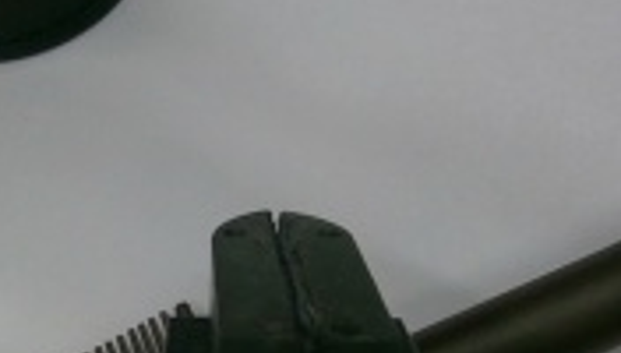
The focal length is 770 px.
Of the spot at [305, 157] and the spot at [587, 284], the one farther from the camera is the spot at [305, 157].
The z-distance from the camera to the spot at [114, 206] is 17.8 cm.
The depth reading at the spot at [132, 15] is 20.2 cm.
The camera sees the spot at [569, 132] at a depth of 19.2 cm.
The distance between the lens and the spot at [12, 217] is 17.6 cm.
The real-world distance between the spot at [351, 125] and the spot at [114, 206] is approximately 6.0 cm.
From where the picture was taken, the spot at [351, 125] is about 19.0 cm away.
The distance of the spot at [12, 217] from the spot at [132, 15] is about 6.3 cm.
